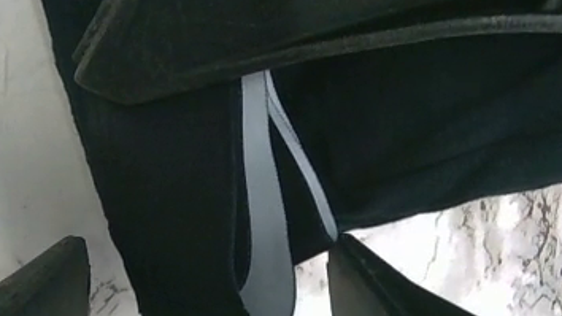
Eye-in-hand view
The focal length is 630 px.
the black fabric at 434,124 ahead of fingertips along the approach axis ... 2.1 cm
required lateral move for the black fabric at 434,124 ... Right
